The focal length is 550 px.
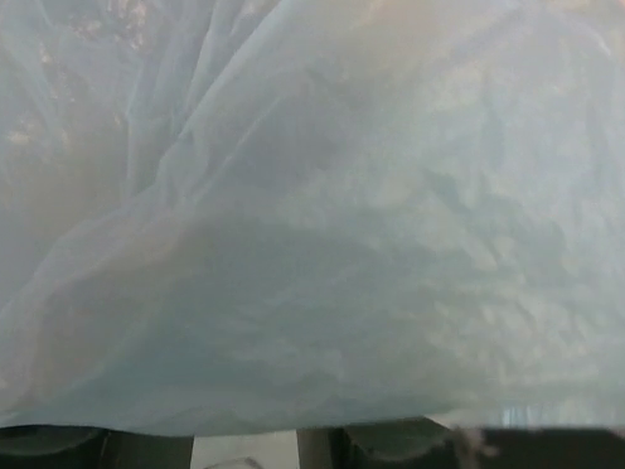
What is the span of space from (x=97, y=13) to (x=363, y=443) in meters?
0.198

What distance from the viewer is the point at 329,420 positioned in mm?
80

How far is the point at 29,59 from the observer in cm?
19.0

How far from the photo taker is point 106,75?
0.205 meters

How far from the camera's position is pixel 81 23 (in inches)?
7.93

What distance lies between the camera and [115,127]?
0.203 m

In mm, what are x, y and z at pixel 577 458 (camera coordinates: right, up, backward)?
(15, -13, -32)

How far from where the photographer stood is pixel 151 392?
91mm

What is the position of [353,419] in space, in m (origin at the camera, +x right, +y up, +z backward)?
(0.006, -0.027, -0.079)

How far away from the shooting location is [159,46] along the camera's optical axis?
0.212m

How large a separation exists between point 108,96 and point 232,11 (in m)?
0.061

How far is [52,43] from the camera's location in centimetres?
19.5

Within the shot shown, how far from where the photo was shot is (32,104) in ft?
0.617

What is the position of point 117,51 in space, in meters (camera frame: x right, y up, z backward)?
(-0.075, 0.070, -0.207)

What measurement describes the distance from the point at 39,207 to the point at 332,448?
0.161 m

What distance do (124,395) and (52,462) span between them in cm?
3.7
